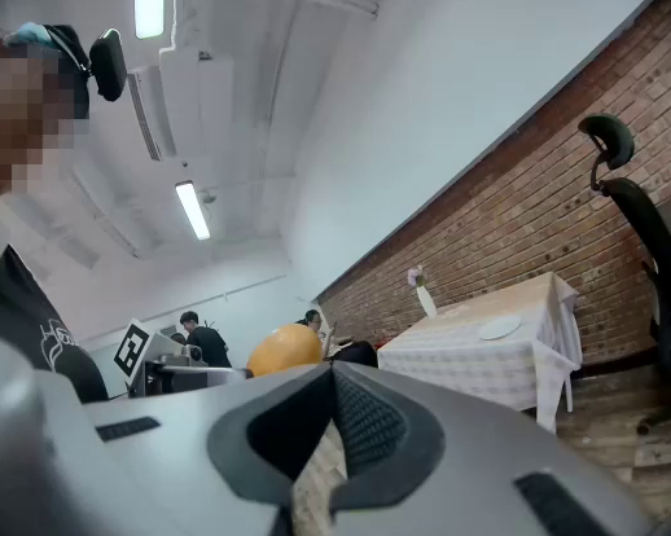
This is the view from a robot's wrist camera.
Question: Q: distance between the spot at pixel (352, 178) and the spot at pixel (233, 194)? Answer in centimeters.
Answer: 201.9

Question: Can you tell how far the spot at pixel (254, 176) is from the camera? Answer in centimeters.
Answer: 255.6

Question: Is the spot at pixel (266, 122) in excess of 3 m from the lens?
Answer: no

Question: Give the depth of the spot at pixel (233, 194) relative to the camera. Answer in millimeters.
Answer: 2711

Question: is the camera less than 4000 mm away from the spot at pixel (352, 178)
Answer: yes

